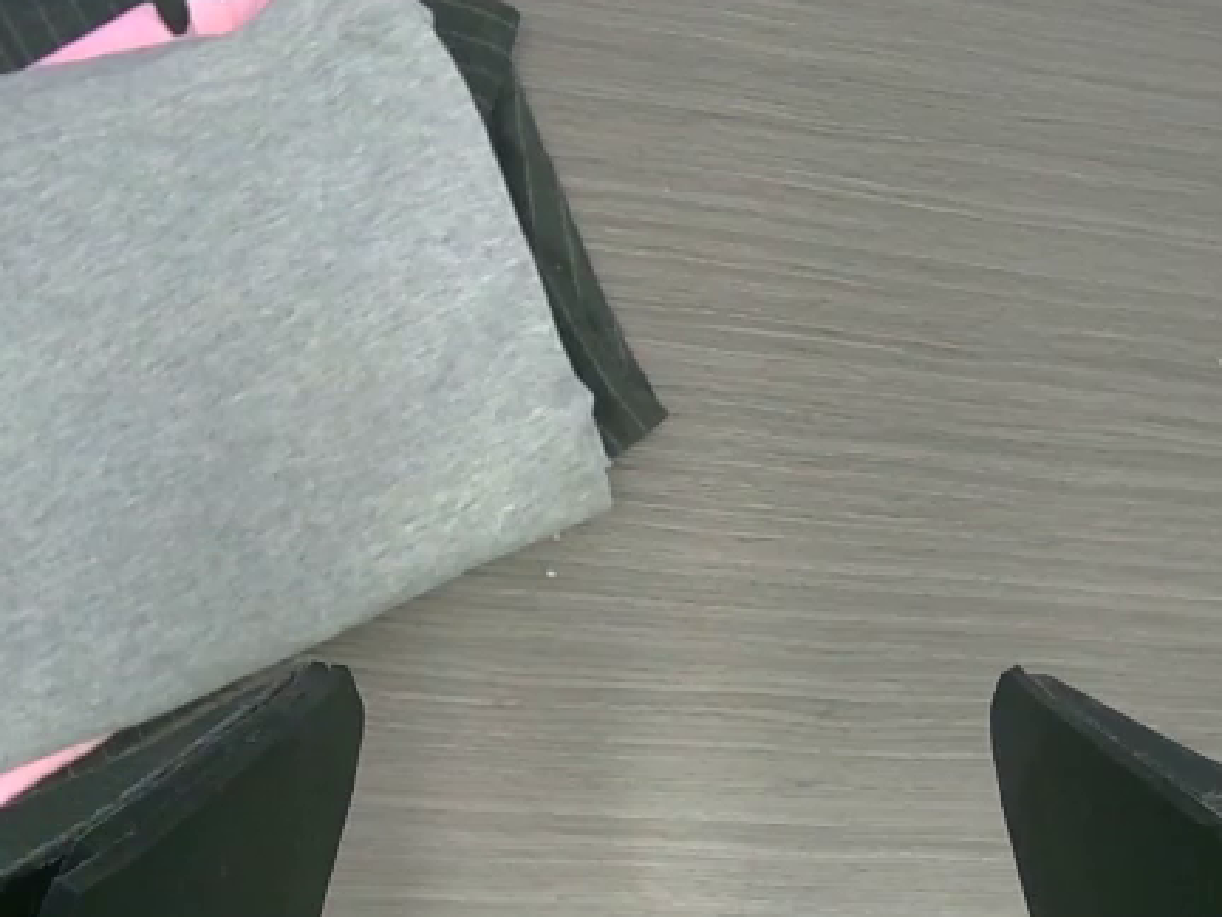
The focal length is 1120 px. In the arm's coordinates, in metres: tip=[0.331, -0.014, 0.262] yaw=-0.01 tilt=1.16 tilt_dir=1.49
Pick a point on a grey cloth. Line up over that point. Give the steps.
Grey cloth: at (182, 369)
Where the gripper would land: (561, 803)
Gap right in the picture ≈ -0.126 m
Gap up in the picture ≈ 0.129 m
Picture right, in the arm's axes = (cos(yaw), sin(yaw)) = (cos(-0.01), sin(-0.01)) = (1.000, -0.010)
Picture up, in the arm's axes = (-sin(yaw), cos(yaw)) = (0.010, 1.000)
Move = gap right * picture right + gap up * picture up = -0.126 * (1.000, -0.010) + 0.129 * (0.010, 1.000) = (-0.125, 0.130) m
New position = tip + move = (0.331, -0.014) + (-0.125, 0.130) = (0.206, 0.116) m
Distance to move = sqrt((-0.125)^2 + 0.130^2) = 0.180 m
Lined up to begin with (within 0.02 m)? 0.180 >= 0.02, so no
